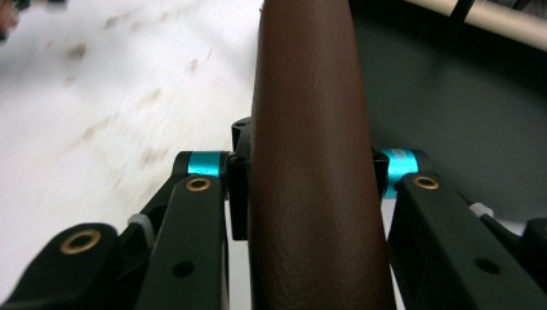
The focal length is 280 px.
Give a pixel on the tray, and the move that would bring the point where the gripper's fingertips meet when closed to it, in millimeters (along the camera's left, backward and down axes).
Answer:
[450,110], offset (-130, -106, -41)

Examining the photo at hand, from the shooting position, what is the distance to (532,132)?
0.651 feet

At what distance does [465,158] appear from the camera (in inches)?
7.57

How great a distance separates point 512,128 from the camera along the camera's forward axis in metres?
0.202

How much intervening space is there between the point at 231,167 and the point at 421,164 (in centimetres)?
6.0

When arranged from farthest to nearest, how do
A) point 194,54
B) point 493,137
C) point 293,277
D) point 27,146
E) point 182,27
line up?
point 182,27 > point 194,54 > point 27,146 > point 493,137 > point 293,277

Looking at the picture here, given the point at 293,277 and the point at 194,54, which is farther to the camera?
the point at 194,54

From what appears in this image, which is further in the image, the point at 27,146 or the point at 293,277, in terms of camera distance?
the point at 27,146

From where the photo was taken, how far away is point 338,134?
0.076 metres

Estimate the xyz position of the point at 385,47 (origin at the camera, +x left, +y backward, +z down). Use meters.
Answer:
(-0.109, -0.271, -0.104)

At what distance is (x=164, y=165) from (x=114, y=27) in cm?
24.7

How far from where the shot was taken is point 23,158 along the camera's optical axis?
0.236 metres

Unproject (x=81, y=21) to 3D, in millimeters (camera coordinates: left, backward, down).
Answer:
(254, -370, -177)

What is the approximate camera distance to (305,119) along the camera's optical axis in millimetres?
77

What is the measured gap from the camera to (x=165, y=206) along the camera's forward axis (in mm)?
79

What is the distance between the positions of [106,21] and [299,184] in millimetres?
411

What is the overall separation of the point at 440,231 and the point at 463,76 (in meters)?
0.233

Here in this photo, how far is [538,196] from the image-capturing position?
0.170 m
